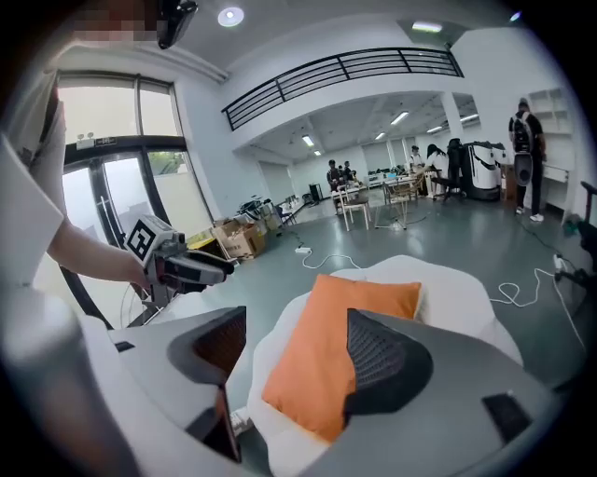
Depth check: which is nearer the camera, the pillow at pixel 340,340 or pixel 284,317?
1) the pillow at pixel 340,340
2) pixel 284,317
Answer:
1
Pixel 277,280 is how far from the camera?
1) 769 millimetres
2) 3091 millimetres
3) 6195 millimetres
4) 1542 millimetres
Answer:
4
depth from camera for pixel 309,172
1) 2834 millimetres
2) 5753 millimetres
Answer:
2
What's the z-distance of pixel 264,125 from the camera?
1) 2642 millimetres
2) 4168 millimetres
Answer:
1
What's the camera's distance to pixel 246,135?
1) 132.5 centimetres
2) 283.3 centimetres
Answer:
2
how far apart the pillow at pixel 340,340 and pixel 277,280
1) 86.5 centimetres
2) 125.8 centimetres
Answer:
2
